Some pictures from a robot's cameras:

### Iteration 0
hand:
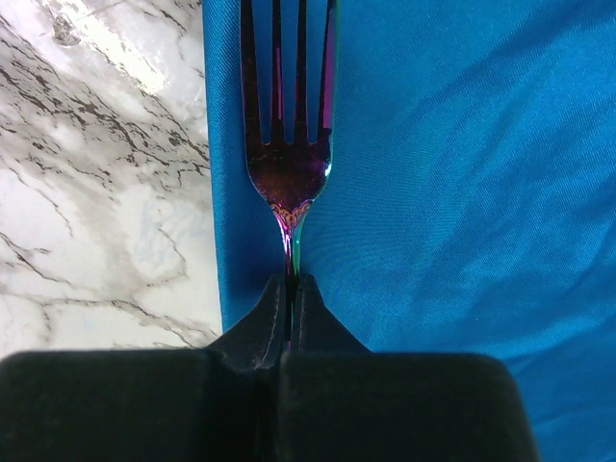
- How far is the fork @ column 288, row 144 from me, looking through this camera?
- 4.5 inches
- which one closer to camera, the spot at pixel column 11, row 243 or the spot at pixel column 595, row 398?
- the spot at pixel column 11, row 243

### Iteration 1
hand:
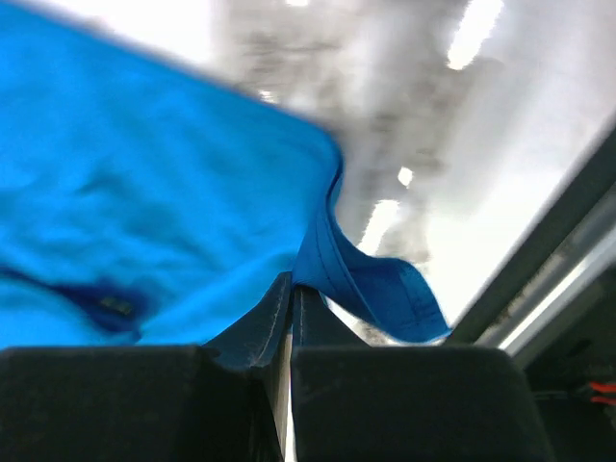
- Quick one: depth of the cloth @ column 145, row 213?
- 7.5 inches
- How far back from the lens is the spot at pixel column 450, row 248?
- 7.1 inches
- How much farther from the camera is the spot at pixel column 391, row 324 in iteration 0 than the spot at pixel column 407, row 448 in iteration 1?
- 5.3 inches

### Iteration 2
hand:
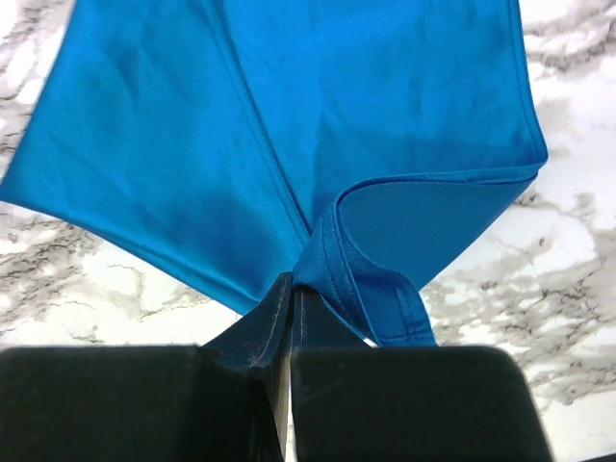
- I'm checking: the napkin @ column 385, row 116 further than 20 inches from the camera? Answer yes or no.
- no
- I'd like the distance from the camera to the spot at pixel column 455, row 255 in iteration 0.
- 5.8 inches
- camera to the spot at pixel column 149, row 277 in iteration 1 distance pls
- 8.4 inches

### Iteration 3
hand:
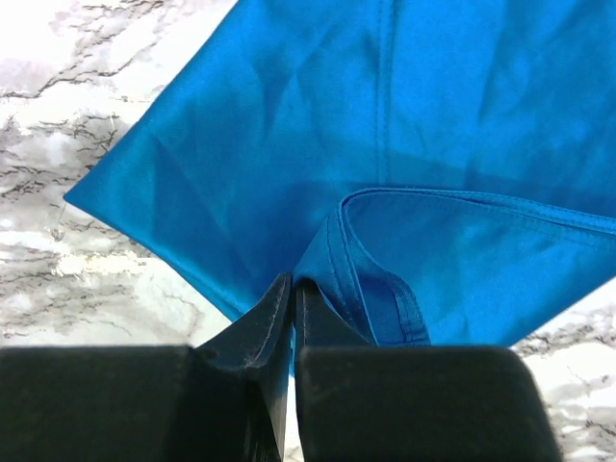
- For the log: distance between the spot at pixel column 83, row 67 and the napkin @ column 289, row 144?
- 4.2 inches
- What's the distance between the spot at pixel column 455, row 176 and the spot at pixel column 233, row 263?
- 5.1 inches

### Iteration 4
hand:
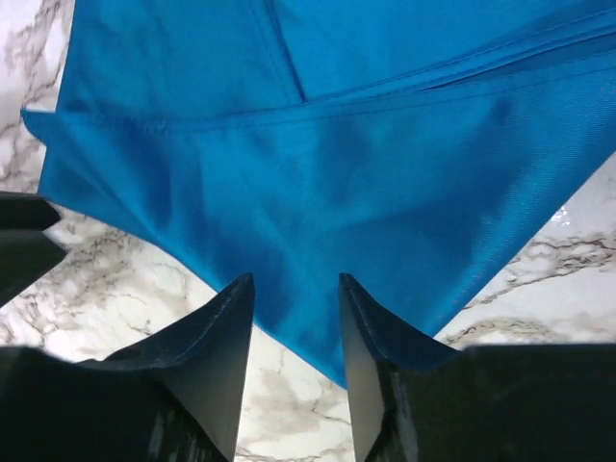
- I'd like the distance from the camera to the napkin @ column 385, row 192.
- 7.1 inches
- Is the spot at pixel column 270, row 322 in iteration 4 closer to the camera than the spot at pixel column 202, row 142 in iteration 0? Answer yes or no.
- no
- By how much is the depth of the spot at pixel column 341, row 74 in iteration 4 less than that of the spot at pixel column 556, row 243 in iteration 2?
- 3.2 inches

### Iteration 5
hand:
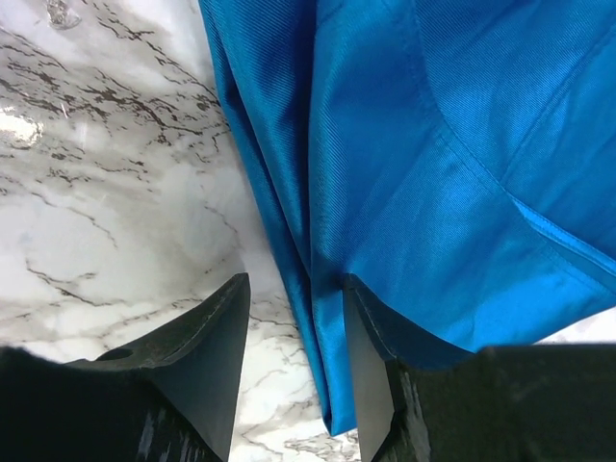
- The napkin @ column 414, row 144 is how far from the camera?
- 5.8 inches
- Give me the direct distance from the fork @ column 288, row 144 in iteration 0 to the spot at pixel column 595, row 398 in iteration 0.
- 8.2 inches
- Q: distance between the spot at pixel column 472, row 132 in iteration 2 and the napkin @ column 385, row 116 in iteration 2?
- 2.2 inches
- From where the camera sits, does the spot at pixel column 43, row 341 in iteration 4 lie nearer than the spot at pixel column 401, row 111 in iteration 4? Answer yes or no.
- no
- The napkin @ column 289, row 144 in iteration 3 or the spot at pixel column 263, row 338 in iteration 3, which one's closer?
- the spot at pixel column 263, row 338 in iteration 3
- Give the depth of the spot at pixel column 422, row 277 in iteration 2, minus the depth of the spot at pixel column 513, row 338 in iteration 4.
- 1.3 inches
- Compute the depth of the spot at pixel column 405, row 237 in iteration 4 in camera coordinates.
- 7.2 inches
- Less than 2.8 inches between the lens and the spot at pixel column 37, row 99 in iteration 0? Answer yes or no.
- no
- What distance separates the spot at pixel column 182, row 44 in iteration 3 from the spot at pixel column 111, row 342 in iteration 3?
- 6.7 inches
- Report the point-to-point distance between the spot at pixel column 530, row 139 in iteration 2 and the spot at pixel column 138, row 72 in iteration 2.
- 9.7 inches
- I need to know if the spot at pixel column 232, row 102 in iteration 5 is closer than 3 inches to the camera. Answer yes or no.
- no
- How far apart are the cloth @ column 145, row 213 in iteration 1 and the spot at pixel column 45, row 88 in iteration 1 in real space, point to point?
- 2.7 inches
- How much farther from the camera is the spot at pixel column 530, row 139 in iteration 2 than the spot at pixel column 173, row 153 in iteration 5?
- 4.4 inches
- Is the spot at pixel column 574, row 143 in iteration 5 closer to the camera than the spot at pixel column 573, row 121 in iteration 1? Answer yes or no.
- no
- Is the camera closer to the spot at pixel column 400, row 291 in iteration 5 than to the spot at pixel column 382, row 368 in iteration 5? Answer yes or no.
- no
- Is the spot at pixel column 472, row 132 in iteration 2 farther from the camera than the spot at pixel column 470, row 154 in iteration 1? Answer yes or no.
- yes
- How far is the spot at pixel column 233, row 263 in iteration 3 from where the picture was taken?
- 7.7 inches
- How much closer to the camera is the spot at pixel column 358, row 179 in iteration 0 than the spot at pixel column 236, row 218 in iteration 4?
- 2.7 inches
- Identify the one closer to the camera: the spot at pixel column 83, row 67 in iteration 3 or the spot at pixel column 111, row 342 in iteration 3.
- the spot at pixel column 83, row 67 in iteration 3
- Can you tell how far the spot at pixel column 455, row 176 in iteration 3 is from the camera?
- 8.1 inches
